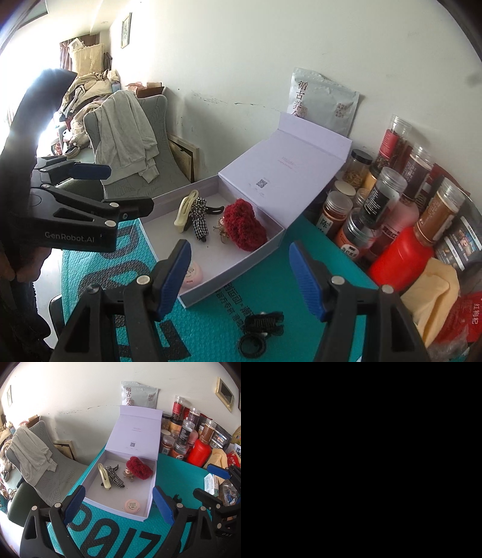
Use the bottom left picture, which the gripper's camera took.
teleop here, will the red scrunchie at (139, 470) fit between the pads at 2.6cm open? nope
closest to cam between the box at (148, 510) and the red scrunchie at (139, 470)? the box
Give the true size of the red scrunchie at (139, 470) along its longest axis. 10.0cm
